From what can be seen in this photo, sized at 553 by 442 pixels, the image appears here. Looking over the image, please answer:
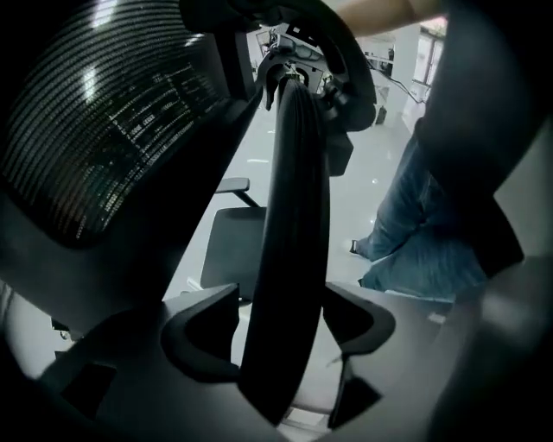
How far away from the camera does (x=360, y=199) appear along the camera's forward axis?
1.126 meters

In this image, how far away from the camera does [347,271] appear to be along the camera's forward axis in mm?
913

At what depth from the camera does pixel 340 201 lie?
1167 mm

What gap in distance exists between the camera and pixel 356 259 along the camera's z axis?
93.5 centimetres

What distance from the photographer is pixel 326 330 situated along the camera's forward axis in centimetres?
73.2

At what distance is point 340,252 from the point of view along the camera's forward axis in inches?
38.96

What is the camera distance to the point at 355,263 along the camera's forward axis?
36.33 inches

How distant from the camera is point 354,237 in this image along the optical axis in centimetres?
100.4
